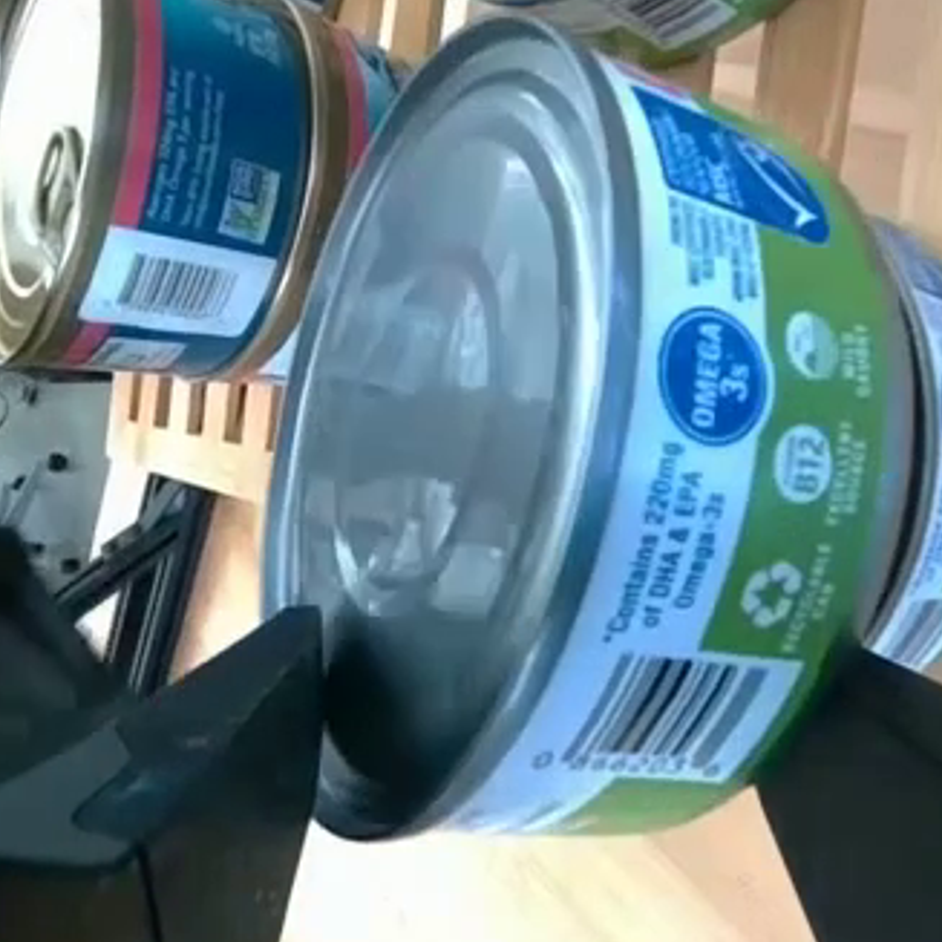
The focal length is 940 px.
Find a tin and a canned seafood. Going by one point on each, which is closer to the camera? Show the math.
Tin: at (145, 191), depth ≈ 16.4 cm
Canned seafood: at (597, 419), depth ≈ 7.0 cm
Depths: 7.0 < 16.4
Closer to the camera: canned seafood
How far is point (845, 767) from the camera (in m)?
0.08
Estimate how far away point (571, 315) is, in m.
0.07
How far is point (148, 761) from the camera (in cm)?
6.6
